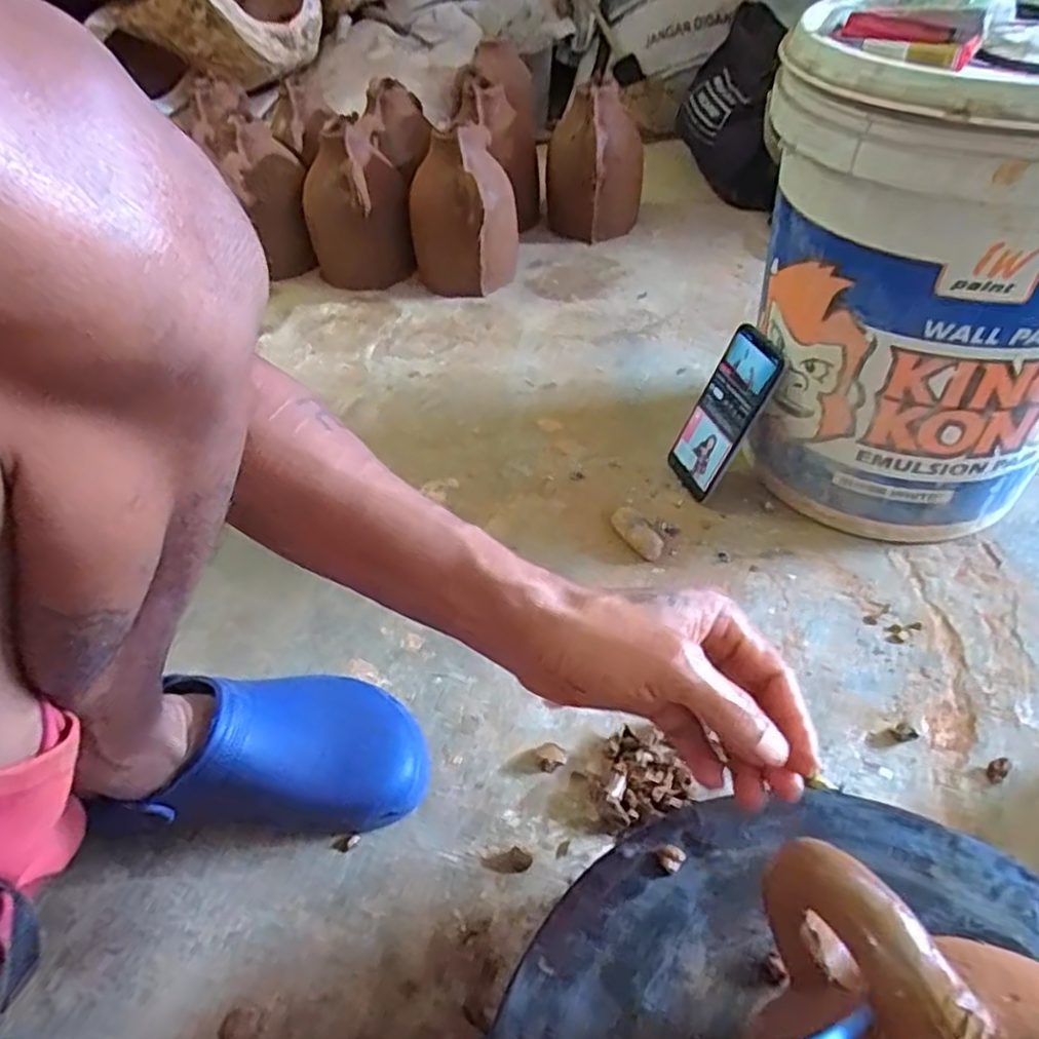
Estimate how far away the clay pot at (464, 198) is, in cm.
98.3
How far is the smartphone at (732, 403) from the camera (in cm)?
67.9
